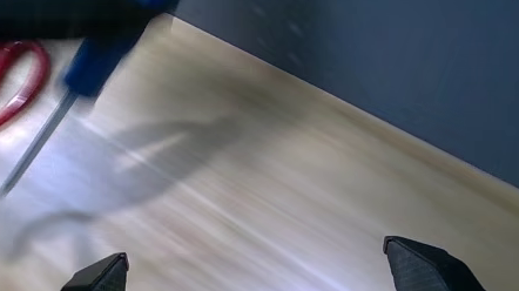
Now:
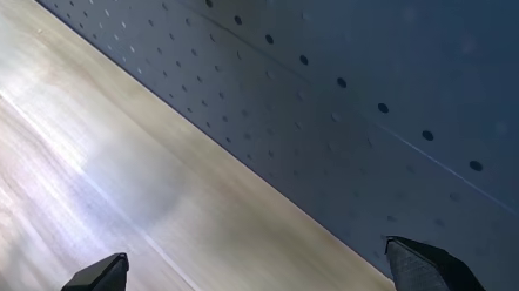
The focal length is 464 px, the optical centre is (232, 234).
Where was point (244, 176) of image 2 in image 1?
[175, 25]
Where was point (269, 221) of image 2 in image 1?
[210, 67]
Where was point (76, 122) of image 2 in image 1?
out of view
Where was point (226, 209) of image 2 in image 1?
[160, 64]
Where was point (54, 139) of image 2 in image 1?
out of view
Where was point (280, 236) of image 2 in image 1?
[224, 80]
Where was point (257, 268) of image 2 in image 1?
[204, 117]
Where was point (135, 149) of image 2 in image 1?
hidden
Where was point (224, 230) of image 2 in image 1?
[162, 86]
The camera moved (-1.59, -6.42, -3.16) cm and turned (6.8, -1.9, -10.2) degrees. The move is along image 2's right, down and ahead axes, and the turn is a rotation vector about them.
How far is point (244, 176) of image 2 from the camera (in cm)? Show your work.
Match in image 1: (175, 25)
Lens distortion: small
Without the rotation = (175, 25) rotated by (-6.8, 1.9, 10.2) degrees = (224, 83)
Shift in y = 83 − 176 = -93 px
Pixels from centre = 83 − 234 = -151 px
Depth = (focal length × move down − pixels from centre × move ahead) / shift = (464 × (-6.42) − (-151) × (-3.16)) / (-93) = (-2978.88 − 477.16) / (-93) = -3456.04 / (-93) = 37.2 cm
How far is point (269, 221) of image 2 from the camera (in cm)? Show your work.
Match in image 1: (210, 67)
Lens distortion: small
Without the rotation = (210, 67) rotated by (-6.8, 1.9, 10.2) degrees = (250, 127)
Shift in y = 127 − 221 = -94 px
Pixels from centre = 127 − 234 = -107 px
Depth = (focal length × move down − pixels from centre × move ahead) / shift = (464 × (-6.42) − (-107) × (-3.16)) / (-94) = (-2978.88 − 338.12) / (-94) = -3317 / (-94) = 35.3 cm
